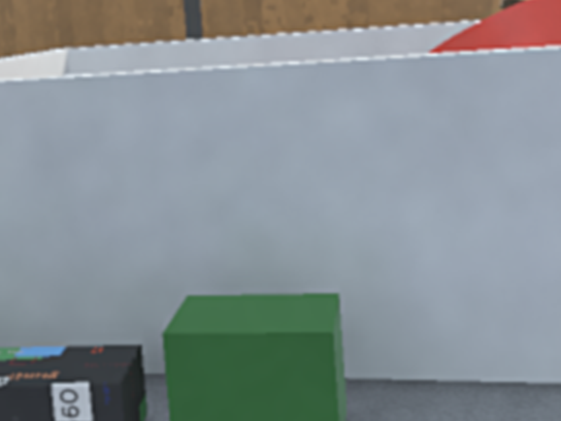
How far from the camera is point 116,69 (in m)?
0.90

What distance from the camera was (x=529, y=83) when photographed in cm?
46.7

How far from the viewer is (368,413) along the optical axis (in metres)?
0.48

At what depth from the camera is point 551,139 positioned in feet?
1.55

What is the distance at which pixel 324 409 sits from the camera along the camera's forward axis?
0.43 meters

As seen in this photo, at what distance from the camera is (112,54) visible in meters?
0.90

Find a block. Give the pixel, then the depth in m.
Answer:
(256, 376), 0.430 m
